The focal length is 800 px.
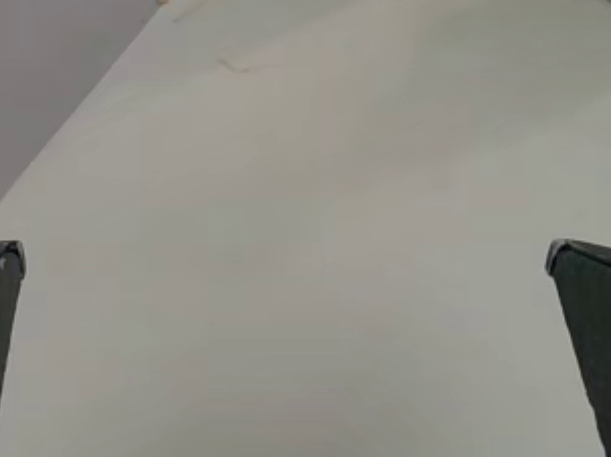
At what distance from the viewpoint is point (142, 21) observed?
46.1cm

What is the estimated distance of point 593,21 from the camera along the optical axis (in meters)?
0.37

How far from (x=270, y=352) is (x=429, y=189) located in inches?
3.80

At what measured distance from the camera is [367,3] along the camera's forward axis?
419mm

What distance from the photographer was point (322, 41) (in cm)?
41.1

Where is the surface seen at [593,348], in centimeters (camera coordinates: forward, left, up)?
(9.8, -3.3, -1.4)

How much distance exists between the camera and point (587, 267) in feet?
0.32

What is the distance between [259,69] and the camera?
16.16 inches

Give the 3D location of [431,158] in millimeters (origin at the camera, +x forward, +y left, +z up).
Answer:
(351, -53, 30)

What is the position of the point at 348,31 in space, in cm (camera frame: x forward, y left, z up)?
(40.9, -2.1, 10.0)

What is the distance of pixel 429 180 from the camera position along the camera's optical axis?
1.126 ft

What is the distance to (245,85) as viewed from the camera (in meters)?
0.41

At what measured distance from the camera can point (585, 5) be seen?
37.9 centimetres
